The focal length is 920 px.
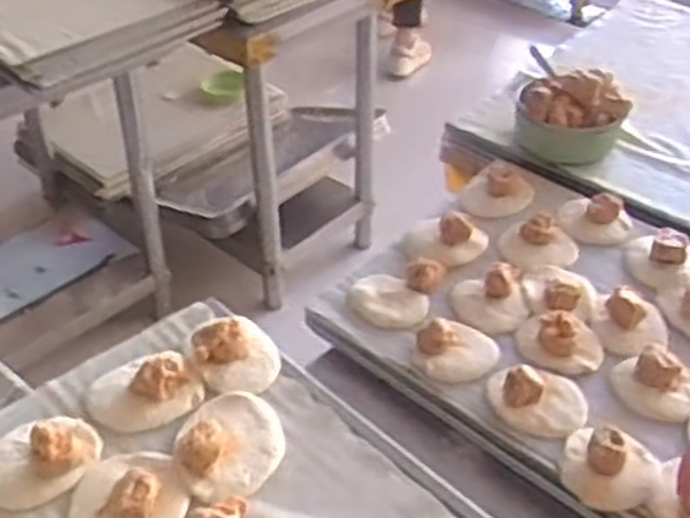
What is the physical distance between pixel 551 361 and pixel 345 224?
134.3 cm

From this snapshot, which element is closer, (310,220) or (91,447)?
(91,447)

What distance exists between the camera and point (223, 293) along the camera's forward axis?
2.181 metres

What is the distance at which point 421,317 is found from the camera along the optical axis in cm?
101.1

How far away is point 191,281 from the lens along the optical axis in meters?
2.164

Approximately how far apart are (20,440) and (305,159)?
4.904 feet

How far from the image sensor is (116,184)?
2.243 meters

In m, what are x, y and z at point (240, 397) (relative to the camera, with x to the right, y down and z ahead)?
(-0.091, 0.120, 0.803)

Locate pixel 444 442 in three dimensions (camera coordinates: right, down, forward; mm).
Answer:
(103, 188, 947)

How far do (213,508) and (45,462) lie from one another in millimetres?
140

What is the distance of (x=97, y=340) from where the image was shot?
2.031 m

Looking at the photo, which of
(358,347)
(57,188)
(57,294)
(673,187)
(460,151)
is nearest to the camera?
(358,347)

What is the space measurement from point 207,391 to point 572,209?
0.556 meters

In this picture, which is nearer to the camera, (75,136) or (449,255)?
(449,255)

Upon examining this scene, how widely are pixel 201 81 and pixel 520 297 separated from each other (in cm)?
171.3

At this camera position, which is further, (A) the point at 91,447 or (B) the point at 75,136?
(B) the point at 75,136

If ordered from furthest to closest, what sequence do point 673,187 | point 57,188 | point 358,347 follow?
point 57,188, point 673,187, point 358,347

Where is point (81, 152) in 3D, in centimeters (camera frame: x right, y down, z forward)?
(-68.6, -27.7, 241.1)

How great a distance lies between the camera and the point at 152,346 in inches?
33.97

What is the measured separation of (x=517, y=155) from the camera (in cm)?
120.5

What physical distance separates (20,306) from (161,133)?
578mm

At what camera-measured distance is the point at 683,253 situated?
105.1 cm

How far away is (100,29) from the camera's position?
1.574m
